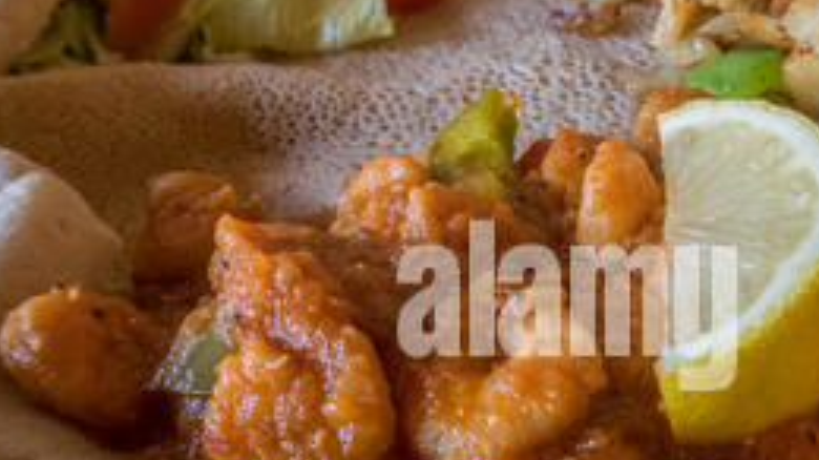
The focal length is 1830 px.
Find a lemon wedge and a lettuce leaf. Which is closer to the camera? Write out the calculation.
Lemon wedge: at (770, 259), depth ≈ 27.8 cm
Lettuce leaf: at (278, 7), depth ≈ 40.9 cm
Depths: 27.8 < 40.9
Answer: lemon wedge
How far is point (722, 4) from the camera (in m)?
0.395
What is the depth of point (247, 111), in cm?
37.9
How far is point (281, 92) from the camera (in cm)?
38.1
